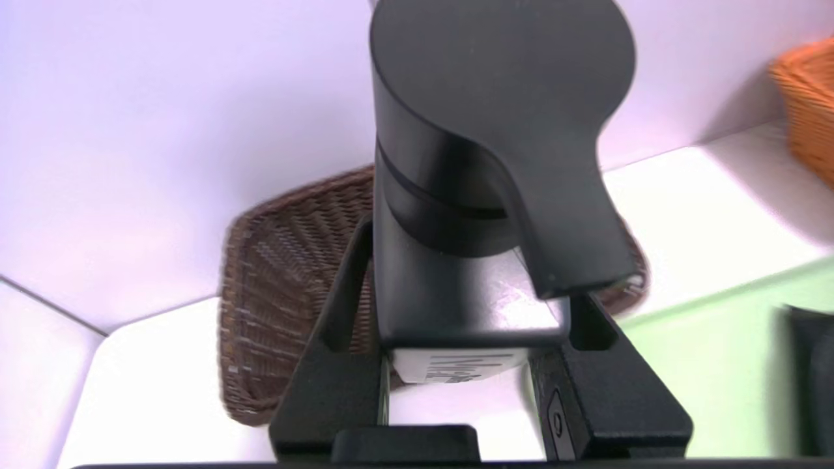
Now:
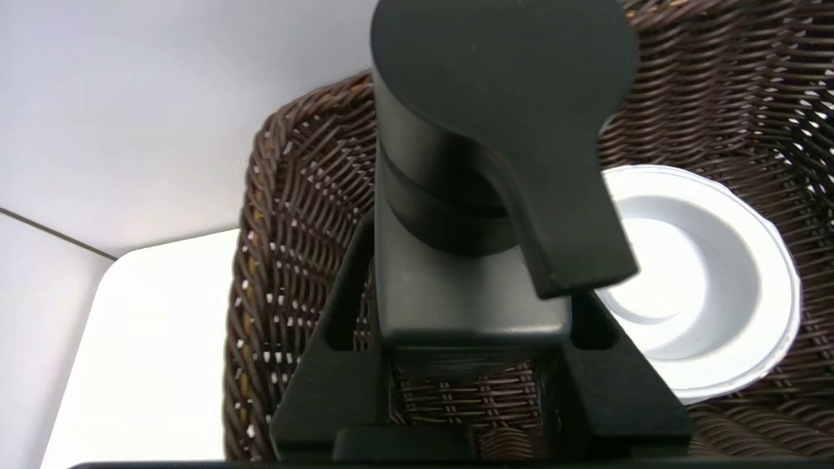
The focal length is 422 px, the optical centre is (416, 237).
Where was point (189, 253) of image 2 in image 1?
[169, 322]
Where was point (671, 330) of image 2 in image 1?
hidden
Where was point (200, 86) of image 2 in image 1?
[194, 205]
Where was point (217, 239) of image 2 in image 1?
[191, 309]
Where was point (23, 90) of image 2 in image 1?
[89, 214]
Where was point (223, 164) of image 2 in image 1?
[202, 252]
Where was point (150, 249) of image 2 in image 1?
[137, 323]
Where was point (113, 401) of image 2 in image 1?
[110, 432]
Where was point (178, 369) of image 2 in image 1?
[164, 399]
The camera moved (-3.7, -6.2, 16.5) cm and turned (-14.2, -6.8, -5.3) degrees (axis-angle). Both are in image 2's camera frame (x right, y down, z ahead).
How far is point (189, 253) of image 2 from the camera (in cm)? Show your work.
Same point in image 1: (169, 322)
Lens distortion: small
Corrected for the turn = (169, 322) rotated by (14.2, 6.8, 5.3) degrees = (233, 195)
Parallax in y = 195 - 253 = -58 px
Pixels from centre = 195 - 237 = -42 px
Depth = (focal length * move down - pixels from centre * move ahead) / parallax = (422 * (-6.2) - (-42) * 16.5) / (-58) = (-2616.4 - (-693)) / (-58) = -1923.4 / (-58) = 33.2 cm
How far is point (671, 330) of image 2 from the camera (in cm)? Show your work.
Same point in image 1: hidden, so can't triangulate
Estimated depth: about 18.1 cm
